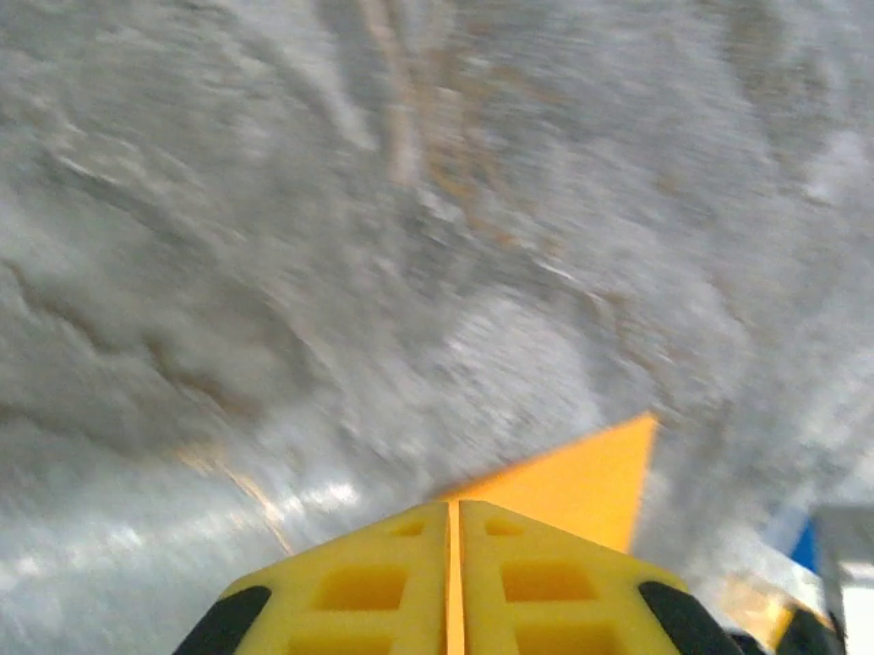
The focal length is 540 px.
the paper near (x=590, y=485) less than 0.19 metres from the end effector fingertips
yes
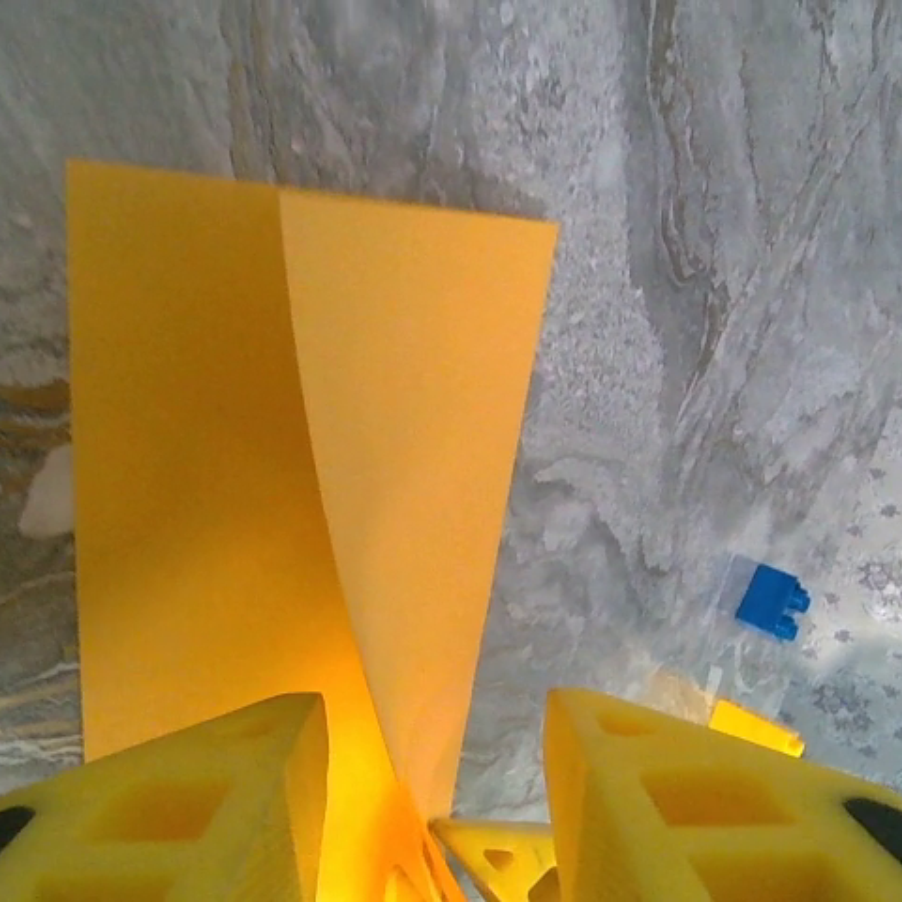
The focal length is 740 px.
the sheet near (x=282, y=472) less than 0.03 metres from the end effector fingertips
no
